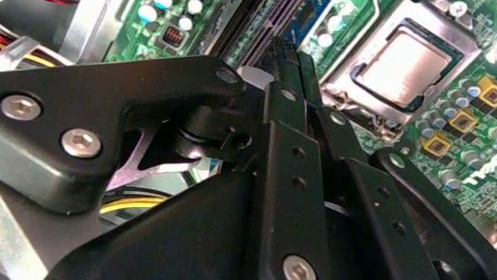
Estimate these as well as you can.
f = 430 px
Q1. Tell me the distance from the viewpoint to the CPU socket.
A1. About 19.4 centimeters.

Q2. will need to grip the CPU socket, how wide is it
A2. 6.2 centimeters wide.

